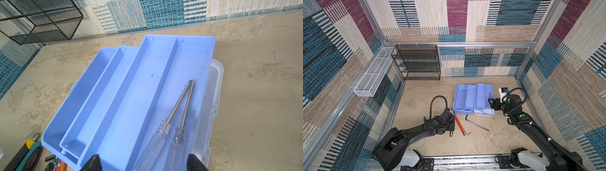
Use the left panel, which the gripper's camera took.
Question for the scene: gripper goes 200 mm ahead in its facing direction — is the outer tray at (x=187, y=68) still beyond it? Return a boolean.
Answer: False
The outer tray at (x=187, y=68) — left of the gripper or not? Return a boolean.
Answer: False
